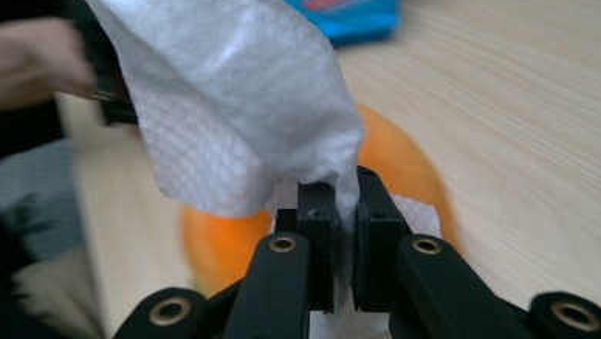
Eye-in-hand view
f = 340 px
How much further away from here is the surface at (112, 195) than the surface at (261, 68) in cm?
19.9
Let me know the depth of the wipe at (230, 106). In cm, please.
7.7
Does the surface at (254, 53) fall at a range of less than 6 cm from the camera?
No
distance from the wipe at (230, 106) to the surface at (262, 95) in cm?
0.8
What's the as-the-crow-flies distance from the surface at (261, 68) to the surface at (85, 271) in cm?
34.9
